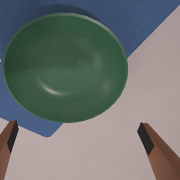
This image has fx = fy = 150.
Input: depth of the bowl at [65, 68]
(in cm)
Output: about 23.5 centimetres
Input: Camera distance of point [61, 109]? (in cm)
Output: about 26.1 centimetres
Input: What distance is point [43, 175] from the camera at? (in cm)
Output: about 43.2 centimetres
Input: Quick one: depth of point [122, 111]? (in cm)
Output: about 30.7 centimetres
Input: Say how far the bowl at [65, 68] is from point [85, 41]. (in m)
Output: about 0.051 metres
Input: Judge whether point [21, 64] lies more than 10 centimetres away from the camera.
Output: yes
